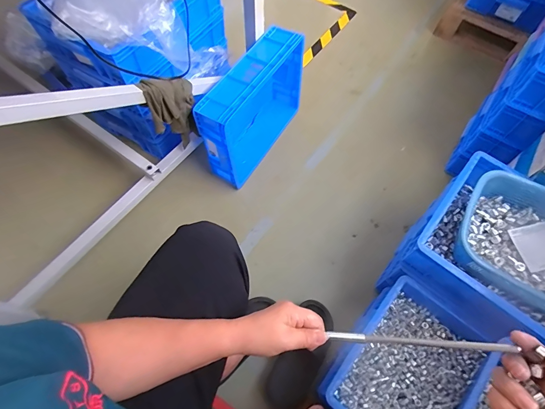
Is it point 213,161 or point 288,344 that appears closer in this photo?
point 288,344

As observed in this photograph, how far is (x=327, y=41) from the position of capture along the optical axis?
1339mm

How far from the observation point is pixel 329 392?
595mm

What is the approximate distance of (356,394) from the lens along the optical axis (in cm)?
63.1

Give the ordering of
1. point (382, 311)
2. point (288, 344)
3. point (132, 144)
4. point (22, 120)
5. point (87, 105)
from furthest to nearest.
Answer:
point (132, 144) → point (382, 311) → point (87, 105) → point (22, 120) → point (288, 344)

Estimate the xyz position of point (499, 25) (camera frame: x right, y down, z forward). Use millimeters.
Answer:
(901, -708, 1275)

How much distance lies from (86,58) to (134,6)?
181 millimetres

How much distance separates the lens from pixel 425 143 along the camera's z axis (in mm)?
1113

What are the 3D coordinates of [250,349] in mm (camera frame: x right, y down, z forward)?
(-27, 178, 395)

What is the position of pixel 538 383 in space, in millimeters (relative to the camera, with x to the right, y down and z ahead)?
(268, 180, 324)

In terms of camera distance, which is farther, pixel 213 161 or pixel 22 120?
pixel 213 161

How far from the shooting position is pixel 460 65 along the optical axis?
1.429 m

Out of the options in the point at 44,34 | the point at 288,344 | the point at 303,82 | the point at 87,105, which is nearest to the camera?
the point at 288,344

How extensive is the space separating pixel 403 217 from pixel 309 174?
0.320 metres

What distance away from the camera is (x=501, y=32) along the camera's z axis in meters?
1.288

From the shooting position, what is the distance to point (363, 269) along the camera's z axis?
2.962 feet

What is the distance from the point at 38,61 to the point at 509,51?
5.884 ft

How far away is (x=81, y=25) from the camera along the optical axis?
697 millimetres

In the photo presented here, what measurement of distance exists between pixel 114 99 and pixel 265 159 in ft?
1.684

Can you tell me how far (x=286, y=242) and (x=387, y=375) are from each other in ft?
1.427

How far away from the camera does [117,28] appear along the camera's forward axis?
0.708 meters

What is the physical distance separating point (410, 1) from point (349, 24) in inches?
34.56

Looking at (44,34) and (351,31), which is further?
(351,31)
